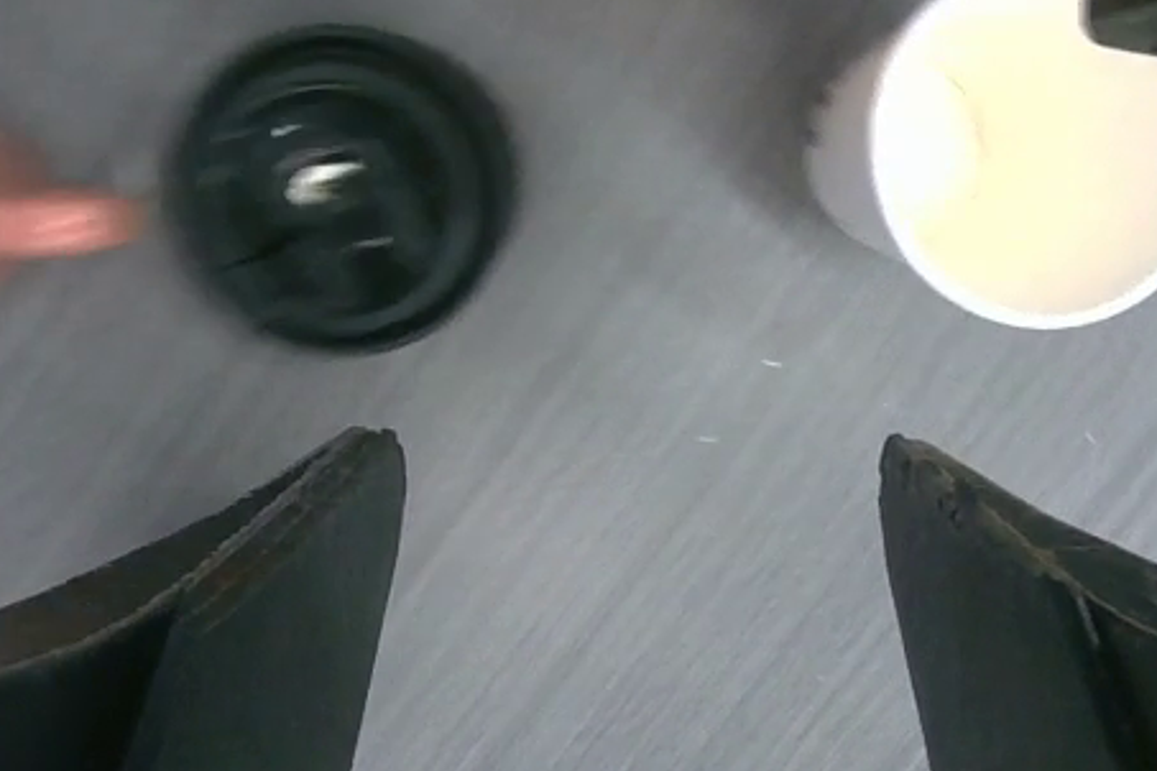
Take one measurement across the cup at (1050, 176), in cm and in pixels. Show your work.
Real size ≈ 9.0 cm
Opposite edges: (911, 18), (1153, 292)
Apparent size = √((1153 - 911)² + (292 - 18)²) = 366 px
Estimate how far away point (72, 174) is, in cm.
31.2
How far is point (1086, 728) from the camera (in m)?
0.080
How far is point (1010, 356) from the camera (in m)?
0.362
